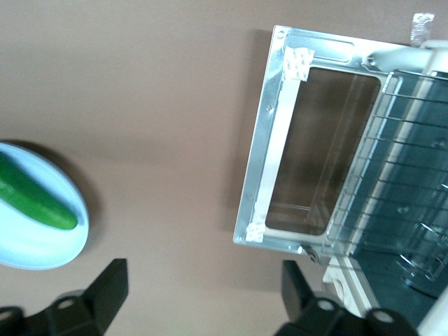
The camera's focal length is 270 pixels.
Is the target, the plate at (39, 249), left or right of where the fingers are?
Answer:
left
How far is it, along the gripper's heading, from the fingertips to the plate at (39, 249)?
Answer:
11.0 inches
